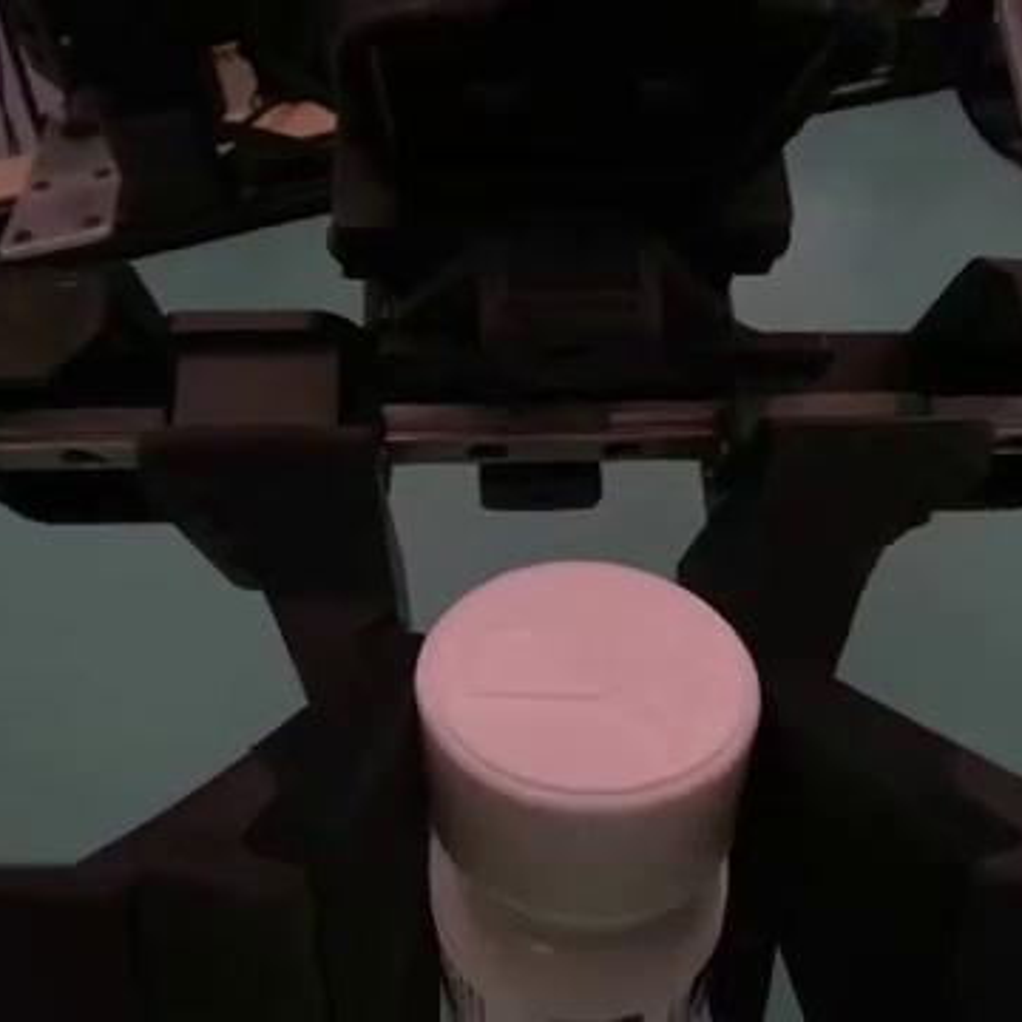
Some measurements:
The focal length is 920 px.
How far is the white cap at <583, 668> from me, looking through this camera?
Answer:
3.6 in.
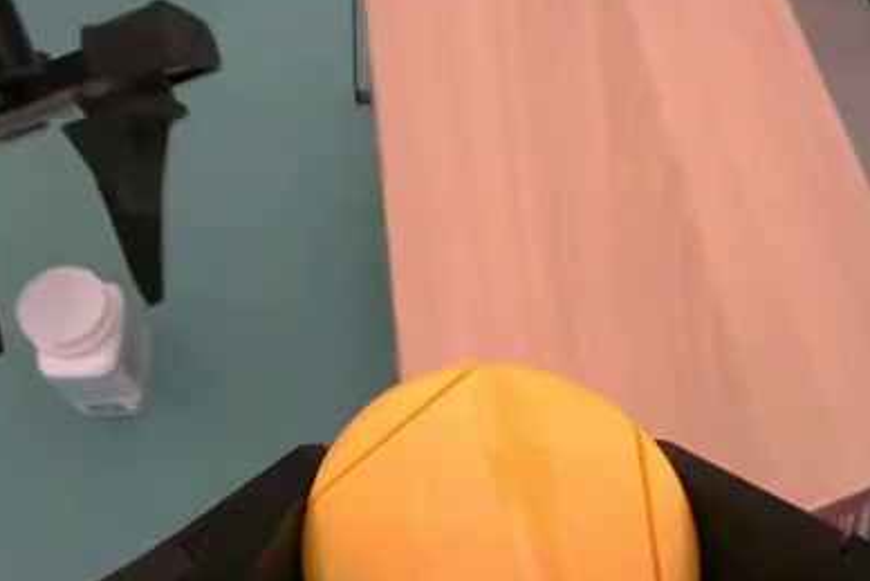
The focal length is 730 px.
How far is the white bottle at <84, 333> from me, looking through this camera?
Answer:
12.5 in.
